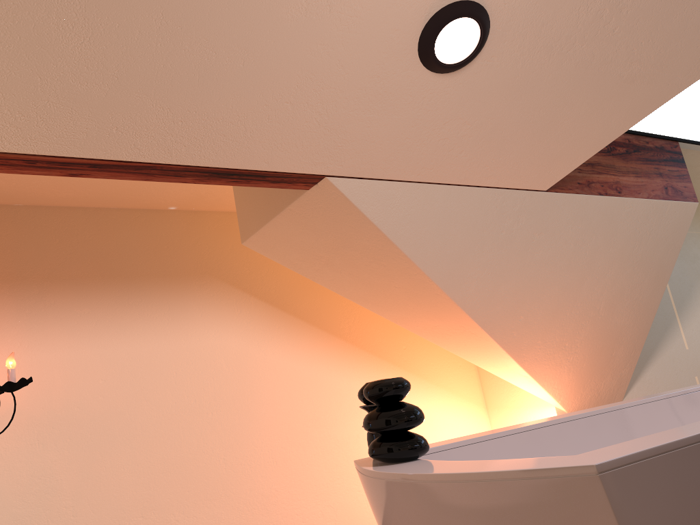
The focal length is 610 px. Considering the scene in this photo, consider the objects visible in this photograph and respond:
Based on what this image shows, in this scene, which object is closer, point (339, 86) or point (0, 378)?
point (339, 86)

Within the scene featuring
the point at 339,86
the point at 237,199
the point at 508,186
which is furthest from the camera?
the point at 237,199

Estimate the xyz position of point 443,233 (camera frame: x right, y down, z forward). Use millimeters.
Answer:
(372, -211, 2396)

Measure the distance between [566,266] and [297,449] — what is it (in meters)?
1.63

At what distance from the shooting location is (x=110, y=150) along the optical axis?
1.65 metres

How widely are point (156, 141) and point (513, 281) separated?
1683 millimetres

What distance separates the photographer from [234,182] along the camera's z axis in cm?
196

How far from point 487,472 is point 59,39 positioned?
133 cm

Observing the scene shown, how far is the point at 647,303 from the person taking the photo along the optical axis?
11.1ft

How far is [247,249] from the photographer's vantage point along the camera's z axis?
330 centimetres

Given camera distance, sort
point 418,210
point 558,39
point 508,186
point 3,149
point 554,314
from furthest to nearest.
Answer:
1. point 554,314
2. point 508,186
3. point 418,210
4. point 558,39
5. point 3,149

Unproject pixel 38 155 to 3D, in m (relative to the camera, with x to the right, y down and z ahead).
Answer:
(-0.81, -0.34, 1.58)

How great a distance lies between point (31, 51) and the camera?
140 centimetres

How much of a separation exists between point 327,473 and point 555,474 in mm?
2291

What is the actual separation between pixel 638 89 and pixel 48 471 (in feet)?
9.39

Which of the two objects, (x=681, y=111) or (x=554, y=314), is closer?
(x=554, y=314)

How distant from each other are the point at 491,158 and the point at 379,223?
0.51m

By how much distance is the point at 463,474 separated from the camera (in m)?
1.16

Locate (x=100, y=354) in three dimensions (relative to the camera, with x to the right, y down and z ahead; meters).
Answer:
(-1.15, 0.31, 2.78)

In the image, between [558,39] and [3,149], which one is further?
[558,39]

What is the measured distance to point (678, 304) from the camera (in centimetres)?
427

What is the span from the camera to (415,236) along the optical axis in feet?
7.64

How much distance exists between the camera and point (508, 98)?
211cm
